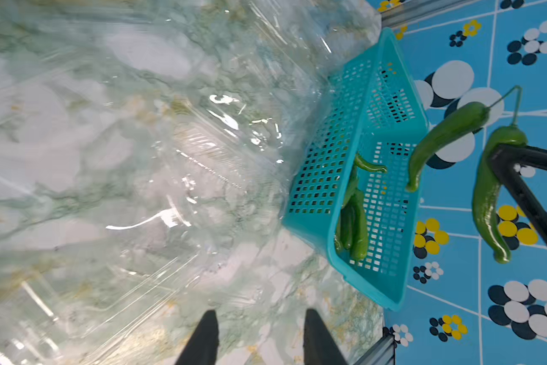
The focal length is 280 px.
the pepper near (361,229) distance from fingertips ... 38 cm.
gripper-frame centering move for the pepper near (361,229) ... Right by 16 cm; down by 19 cm.
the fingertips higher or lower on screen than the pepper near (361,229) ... Lower.
